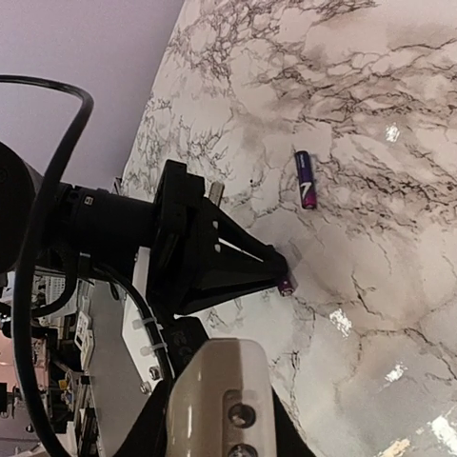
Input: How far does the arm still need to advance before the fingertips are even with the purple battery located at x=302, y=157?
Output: Approximately 0.163 metres
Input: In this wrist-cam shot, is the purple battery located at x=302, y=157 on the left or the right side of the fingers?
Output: Right
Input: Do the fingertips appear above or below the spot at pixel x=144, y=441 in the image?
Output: Above
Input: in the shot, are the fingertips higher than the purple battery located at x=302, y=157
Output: No
